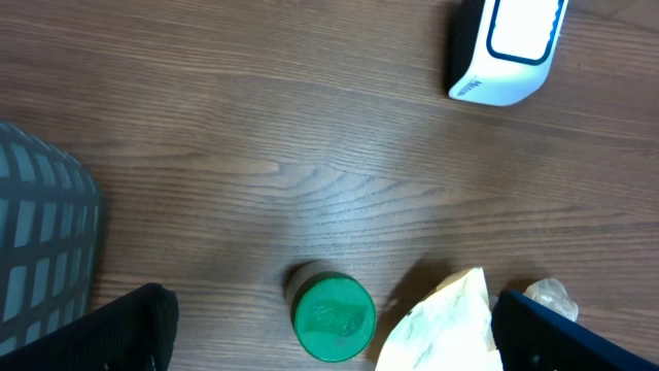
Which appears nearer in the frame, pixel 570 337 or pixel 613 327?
pixel 570 337

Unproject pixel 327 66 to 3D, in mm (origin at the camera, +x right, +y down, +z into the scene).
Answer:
(-3, -130, 361)

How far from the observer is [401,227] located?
1.195ft

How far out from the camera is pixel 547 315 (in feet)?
0.247

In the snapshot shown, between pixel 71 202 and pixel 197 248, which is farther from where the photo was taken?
pixel 197 248

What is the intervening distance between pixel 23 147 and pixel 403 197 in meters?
0.311

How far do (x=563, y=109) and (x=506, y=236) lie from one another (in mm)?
182

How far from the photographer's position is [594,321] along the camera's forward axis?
1.331 feet

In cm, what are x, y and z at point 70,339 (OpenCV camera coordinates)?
(-4.9, 2.9, 6.2)

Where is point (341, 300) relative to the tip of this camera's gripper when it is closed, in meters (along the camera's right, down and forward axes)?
(0.009, 0.055, 0.166)

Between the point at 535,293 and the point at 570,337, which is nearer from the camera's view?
the point at 570,337

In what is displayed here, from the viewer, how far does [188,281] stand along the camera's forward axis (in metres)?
0.317

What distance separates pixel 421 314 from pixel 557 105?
31.6cm

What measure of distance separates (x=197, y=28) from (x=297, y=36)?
0.332ft

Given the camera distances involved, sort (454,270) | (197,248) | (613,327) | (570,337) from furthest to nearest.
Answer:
(613,327) > (454,270) > (197,248) > (570,337)

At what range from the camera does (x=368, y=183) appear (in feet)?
1.181

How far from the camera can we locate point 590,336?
2.65 inches

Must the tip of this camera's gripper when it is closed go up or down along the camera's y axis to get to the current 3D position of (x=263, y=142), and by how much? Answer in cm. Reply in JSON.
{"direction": "up", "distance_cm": 7.8}

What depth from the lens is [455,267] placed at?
0.374 meters

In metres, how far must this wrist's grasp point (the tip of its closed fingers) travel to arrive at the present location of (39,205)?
0.182

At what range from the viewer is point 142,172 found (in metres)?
0.316

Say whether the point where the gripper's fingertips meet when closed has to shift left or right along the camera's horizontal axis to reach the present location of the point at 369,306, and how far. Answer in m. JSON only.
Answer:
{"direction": "right", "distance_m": 0.031}

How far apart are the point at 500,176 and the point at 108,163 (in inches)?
16.44

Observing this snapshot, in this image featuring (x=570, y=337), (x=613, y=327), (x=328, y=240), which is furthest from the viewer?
(x=613, y=327)

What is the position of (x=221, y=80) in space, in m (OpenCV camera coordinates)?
(-0.111, -0.107, 0.337)

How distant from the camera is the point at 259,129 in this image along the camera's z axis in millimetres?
341

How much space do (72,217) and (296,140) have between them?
198mm
